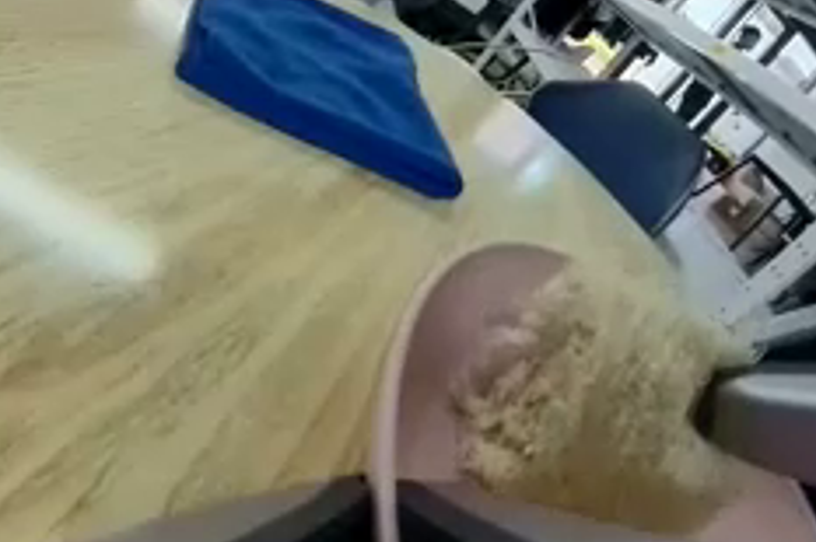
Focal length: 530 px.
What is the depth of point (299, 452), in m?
0.12
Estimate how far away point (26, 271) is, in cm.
11.2
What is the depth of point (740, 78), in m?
1.11
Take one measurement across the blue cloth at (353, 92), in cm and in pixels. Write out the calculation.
Actual size: about 14.3 cm
Opposite edges: (196, 7), (442, 141)
Size in the image = sqrt((442 - 196)^2 + (141 - 7)^2) = 280 px
